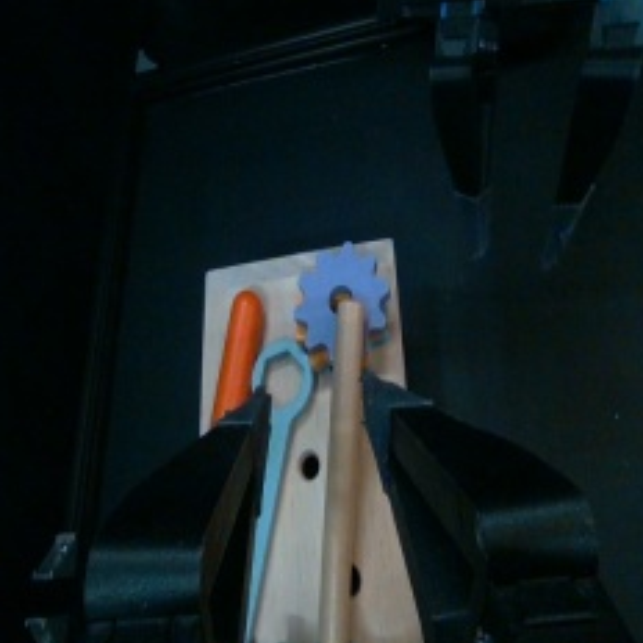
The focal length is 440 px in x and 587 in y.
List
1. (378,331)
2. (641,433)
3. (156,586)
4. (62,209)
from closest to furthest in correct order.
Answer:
(156,586)
(378,331)
(641,433)
(62,209)

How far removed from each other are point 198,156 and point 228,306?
0.259 meters

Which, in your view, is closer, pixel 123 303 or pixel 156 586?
pixel 156 586

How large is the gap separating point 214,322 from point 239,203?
0.204 metres

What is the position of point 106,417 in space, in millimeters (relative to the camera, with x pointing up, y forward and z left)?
(-71, 422, 213)

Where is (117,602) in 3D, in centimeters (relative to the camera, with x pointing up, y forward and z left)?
(-3.4, 6.7, 3.2)

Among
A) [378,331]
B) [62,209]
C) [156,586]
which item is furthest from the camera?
[62,209]

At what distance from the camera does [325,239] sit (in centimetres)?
43.3

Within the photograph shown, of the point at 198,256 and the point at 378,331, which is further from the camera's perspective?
the point at 198,256

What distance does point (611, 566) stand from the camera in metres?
0.309

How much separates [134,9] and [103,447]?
0.420m

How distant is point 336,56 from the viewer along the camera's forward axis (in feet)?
1.634

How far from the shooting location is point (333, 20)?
50.8 centimetres

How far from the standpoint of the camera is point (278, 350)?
0.866ft

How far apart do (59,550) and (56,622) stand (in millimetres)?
43

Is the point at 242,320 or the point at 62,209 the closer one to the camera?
the point at 242,320

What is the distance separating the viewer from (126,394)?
1.400 ft

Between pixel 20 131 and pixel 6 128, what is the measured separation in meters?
0.014

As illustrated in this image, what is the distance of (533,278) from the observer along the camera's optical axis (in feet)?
1.253

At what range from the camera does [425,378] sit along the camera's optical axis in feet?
1.229

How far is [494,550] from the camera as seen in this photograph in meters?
0.071

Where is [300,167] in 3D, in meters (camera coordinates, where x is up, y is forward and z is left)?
(0.122, 0.462, 0.022)

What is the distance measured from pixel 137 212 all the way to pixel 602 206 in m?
0.469
